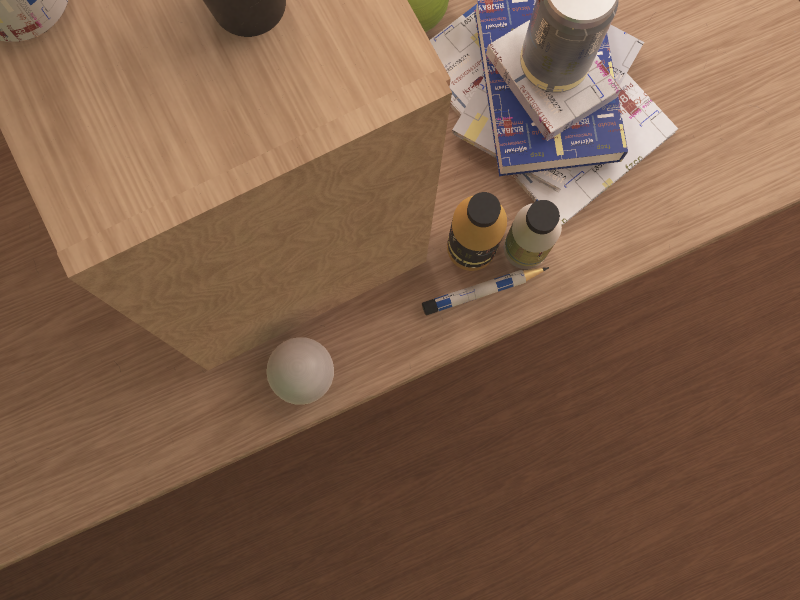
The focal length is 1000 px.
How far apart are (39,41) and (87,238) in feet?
0.42

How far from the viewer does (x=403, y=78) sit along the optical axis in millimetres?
605

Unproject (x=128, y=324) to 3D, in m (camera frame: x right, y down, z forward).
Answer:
(-0.281, 0.025, 1.031)

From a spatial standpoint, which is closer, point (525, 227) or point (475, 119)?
point (525, 227)

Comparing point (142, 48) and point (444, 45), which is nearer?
point (142, 48)

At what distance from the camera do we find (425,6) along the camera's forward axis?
3.386 feet

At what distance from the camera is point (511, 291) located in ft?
3.42

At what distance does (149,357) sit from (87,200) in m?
0.46

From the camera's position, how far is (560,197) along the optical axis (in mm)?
1049

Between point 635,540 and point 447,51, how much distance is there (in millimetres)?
1002

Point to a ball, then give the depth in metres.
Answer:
(300, 371), 0.957 metres

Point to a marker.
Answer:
[479, 290]

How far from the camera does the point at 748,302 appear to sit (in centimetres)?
180.1

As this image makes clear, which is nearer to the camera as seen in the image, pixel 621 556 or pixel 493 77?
pixel 493 77

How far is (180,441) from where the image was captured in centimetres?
100.9

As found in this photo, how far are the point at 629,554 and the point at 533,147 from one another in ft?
3.13

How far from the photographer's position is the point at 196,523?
1.72 metres

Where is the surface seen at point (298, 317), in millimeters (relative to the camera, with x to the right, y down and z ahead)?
(-101, 17, 995)

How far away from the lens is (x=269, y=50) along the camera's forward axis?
0.61m
